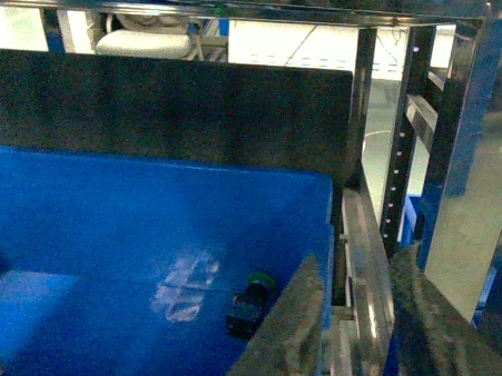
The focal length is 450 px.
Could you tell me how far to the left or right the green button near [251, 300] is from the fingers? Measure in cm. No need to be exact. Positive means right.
-9
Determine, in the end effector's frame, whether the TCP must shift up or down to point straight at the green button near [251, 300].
down
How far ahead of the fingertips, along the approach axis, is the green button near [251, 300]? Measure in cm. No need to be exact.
28
